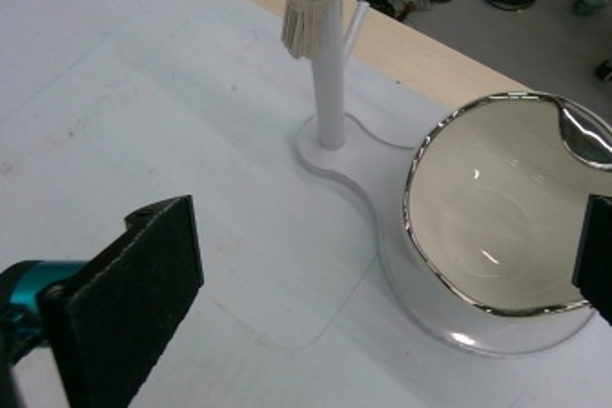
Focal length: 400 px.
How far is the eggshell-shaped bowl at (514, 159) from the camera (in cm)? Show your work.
True size ≈ 16.5 cm
Edge pixels: (454, 342), (564, 98)
Apparent size = √((564 - 454)² + (342 - 98)²) = 268 px
Depth = focal length · true size / apparent size = 400 · 16.5 / 268 = 24.6 cm
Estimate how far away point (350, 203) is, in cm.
31.4
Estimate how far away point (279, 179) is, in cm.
32.2
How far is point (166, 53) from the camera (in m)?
0.376
